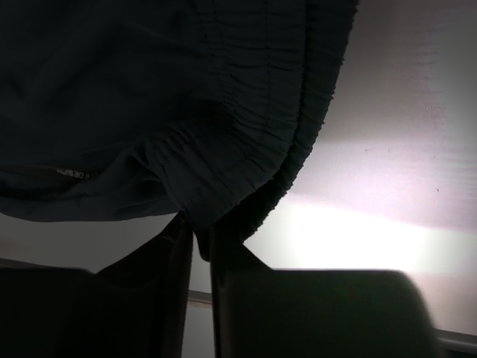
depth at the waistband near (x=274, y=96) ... 13 cm
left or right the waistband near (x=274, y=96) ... right
